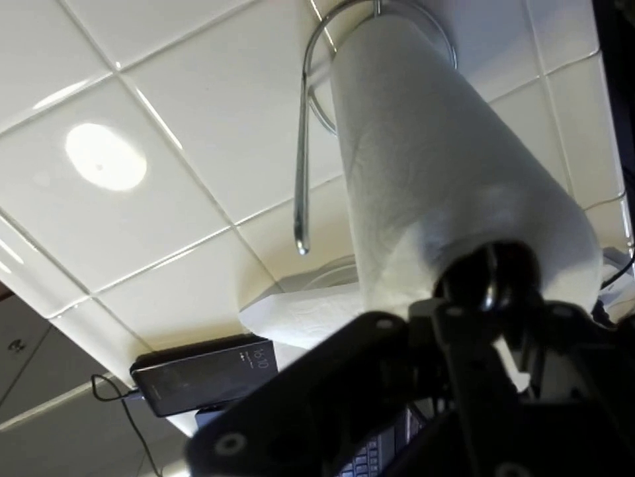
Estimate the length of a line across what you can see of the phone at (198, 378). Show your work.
Physical size ≈ 14.6 cm
Opposite edges: (139, 390), (276, 363)
Apparent size = √((276 - 139)² + (390 - 363)²) = 140 px
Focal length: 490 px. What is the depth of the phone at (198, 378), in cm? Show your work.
Depth = focal length · physical size / apparent size = 490 · 14.6 / 140 = 51.1 cm
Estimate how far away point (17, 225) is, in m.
0.41
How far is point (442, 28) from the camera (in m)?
0.38
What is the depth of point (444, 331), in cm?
11.8
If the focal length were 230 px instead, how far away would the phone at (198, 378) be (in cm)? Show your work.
Depth = focal length · physical size / apparent size = 230 · 14.6 / 140 = 24.0 cm
